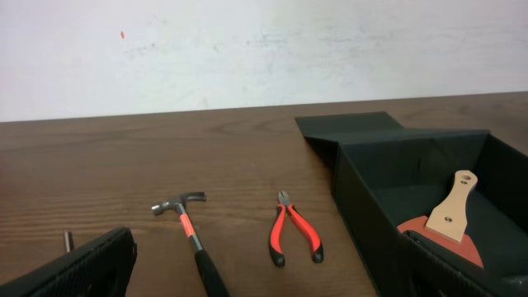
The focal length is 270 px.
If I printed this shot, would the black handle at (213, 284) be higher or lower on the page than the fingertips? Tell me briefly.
The black handle at (213, 284) is lower in the shot.

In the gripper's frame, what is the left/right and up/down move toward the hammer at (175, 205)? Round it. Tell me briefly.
Shift 5 inches left and 6 inches down.

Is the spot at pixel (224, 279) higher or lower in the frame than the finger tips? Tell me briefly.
In the frame, the spot at pixel (224, 279) appears lower than the finger tips.

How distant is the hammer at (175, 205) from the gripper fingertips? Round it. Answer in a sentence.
From the end effector fingertips to the hammer at (175, 205) it is 11 inches.

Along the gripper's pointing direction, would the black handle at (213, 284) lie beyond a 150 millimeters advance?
no

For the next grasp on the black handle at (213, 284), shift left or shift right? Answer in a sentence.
To reach the black handle at (213, 284), the hand has to go left.

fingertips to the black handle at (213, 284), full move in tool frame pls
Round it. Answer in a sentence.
It's 2 inches left, 6 inches down and 4 inches forward in the gripper's frame.

